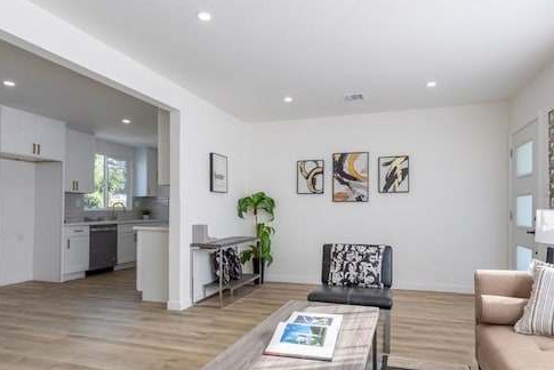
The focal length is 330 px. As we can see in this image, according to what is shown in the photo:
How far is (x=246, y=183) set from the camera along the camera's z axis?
18.6ft

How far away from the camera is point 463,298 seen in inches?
165

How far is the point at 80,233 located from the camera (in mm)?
5816

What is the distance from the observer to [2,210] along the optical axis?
5.34 metres

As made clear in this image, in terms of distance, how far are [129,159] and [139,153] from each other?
0.28 metres

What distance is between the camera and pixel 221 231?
4846 millimetres

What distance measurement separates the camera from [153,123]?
5.71m

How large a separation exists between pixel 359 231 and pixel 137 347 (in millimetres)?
3358

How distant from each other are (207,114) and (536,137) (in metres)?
3.86

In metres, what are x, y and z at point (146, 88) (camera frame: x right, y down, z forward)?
(-1.29, -0.95, 3.46)

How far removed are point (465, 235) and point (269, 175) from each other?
306cm

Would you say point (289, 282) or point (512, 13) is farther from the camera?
point (289, 282)

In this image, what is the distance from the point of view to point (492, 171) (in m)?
4.46

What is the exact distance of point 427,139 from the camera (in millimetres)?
4768

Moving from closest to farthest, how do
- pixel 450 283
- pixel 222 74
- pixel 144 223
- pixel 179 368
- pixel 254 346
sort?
pixel 254 346, pixel 179 368, pixel 222 74, pixel 450 283, pixel 144 223

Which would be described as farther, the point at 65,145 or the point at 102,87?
the point at 65,145

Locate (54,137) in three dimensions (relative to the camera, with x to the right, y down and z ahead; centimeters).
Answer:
(-356, -74, 556)

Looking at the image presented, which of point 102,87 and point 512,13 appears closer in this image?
point 512,13

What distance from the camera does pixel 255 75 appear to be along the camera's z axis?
12.0 ft

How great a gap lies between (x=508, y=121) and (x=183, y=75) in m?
4.16

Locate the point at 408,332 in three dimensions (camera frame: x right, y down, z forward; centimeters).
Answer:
(123, 138, 301)

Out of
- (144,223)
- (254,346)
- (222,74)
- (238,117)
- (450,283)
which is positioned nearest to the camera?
(254,346)

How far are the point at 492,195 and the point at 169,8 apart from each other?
4405 mm
